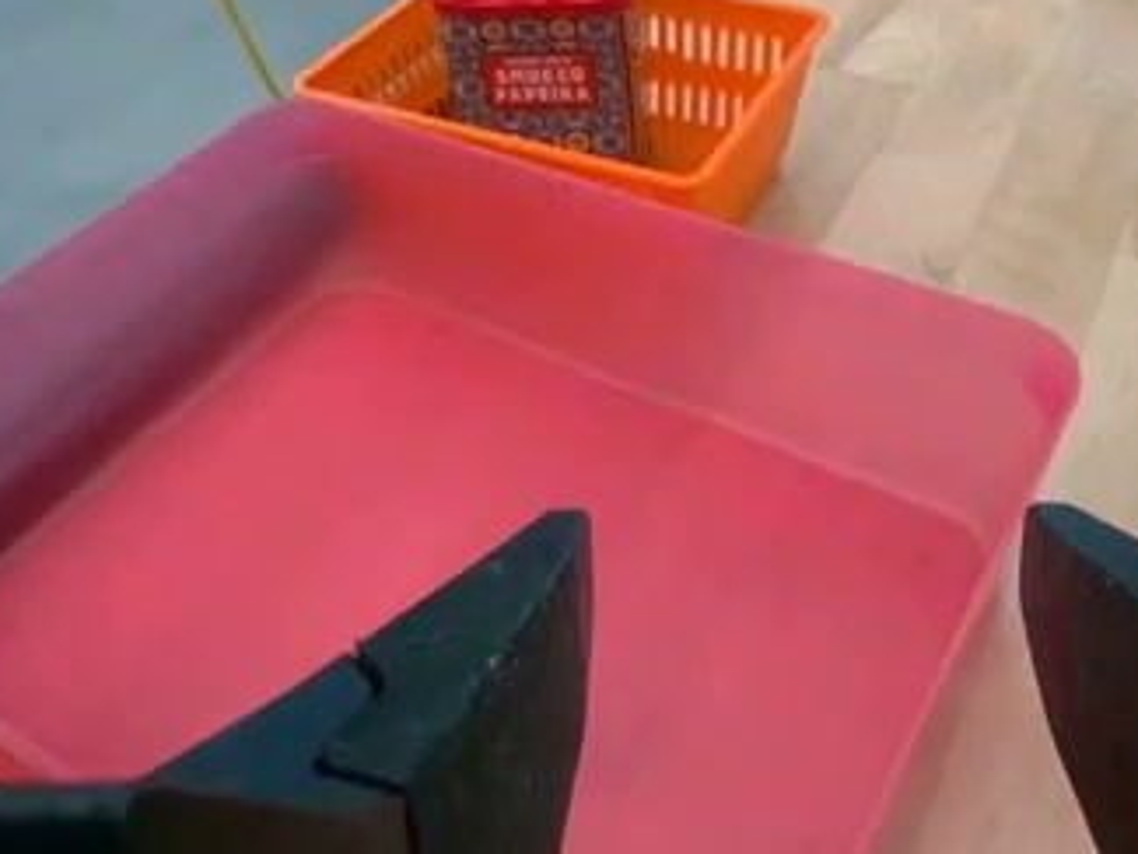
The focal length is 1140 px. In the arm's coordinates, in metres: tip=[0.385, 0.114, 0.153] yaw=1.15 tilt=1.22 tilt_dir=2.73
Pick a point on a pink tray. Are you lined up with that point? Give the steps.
Pink tray: pixel (439, 512)
Going straight down, the gripper lands: below the image
Gap right in the image ≈ -0.086 m
Gap up in the image ≈ 0.138 m
Image right, in the arm's axes = (cos(yaw), sin(yaw)) = (cos(1.15), sin(1.15)) = (0.408, 0.913)
Image up, in the arm's axes = (-sin(yaw), cos(yaw)) = (-0.913, 0.408)
Move = gap right × image right + gap up × image up = -0.086 × (0.408, 0.913) + 0.138 × (-0.913, 0.408) = (-0.161, -0.022) m
Target = tip + move = (0.385, 0.114) + (-0.161, -0.022) = (0.224, 0.092) m
Distance to move = √((-0.161)² + (-0.022)²) = 0.162 m
Lined up (within 0.02 m)? 0.162 ≥ 0.02, so no
